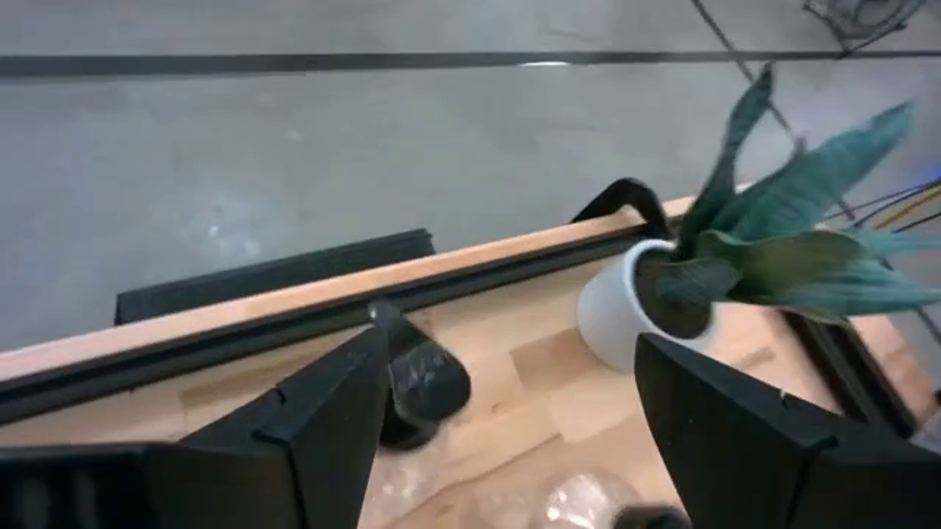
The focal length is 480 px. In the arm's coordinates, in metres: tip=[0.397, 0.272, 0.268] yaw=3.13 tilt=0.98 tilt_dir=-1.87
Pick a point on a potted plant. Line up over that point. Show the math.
Potted plant: at (753, 254)
Going straight down, the gripper lands at: (458, 399)
Offset right in the picture ≈ 0.182 m
Offset up in the picture ≈ 0.108 m
Picture right, in the arm's axes = (cos(yaw), sin(yaw)) = (cos(3.13), sin(3.13)) = (-1.000, 0.012)
Picture up, in the arm's axes = (-sin(yaw), cos(yaw)) = (-0.012, -1.000)
Move = offset right × picture right + offset up × picture up = 0.182 × (-1.000, 0.012) + 0.108 × (-0.012, -1.000) = (-0.183, -0.106) m
Target = tip + move = (0.397, 0.272) + (-0.183, -0.106) = (0.214, 0.166) m
Distance to move = √((-0.183)² + (-0.106)²) = 0.211 m
Lined up to begin with (within 0.02 m)? 0.211 ≥ 0.02, so no
